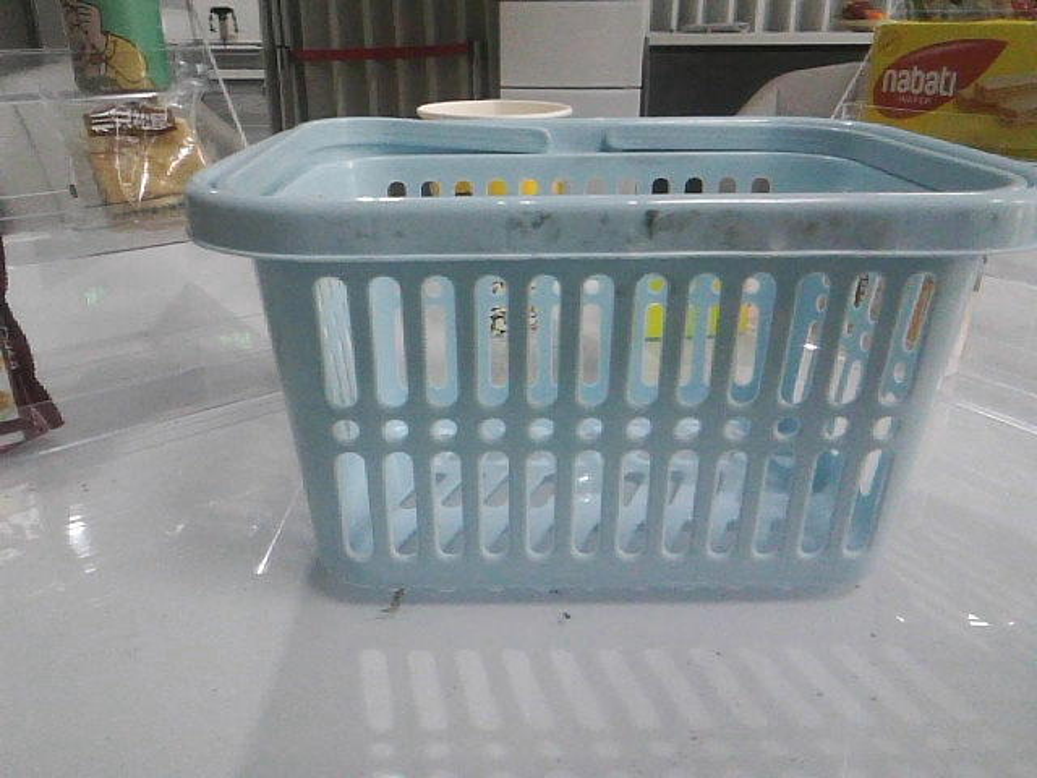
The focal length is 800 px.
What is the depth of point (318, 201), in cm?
25.2
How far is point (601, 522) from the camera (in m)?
0.331
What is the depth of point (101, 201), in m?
0.533
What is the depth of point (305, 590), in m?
0.363
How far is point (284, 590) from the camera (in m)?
0.362
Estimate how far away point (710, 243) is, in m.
0.257
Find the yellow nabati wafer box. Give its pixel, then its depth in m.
(969, 78), 0.586 m
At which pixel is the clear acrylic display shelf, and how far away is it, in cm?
(979, 102), 58.3 cm
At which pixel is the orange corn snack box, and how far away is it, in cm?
(917, 321), 29.4 cm
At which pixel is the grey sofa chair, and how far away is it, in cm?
(820, 89), 162.6 cm
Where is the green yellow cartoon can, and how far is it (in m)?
(112, 46), 0.571 m
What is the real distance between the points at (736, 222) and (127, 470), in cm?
37.3
